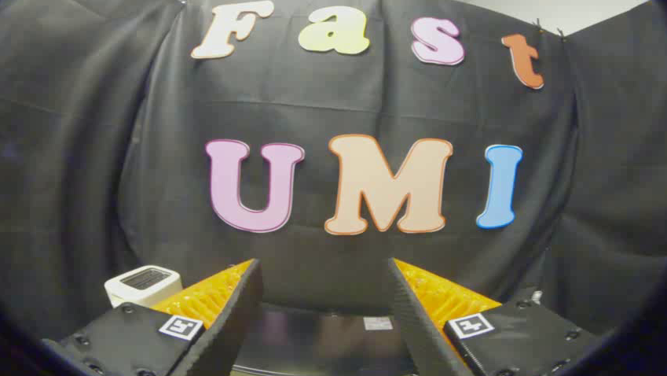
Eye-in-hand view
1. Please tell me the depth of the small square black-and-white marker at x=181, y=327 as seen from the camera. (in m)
0.064
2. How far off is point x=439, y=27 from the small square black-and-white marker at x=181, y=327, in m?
0.962
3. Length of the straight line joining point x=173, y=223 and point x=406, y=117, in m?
0.794
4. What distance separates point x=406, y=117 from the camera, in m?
0.663
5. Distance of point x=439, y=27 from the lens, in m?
0.639
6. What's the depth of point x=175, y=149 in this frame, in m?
0.679
